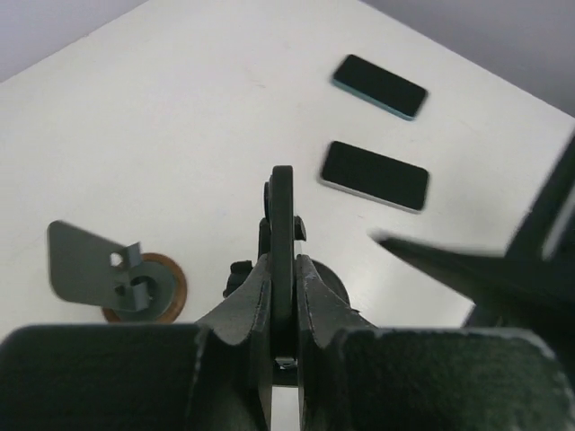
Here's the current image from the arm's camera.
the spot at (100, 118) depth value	0.488 metres
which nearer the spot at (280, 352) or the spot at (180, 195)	the spot at (280, 352)
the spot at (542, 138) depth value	0.511 metres
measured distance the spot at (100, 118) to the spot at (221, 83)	0.177 metres
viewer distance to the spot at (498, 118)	0.522 metres
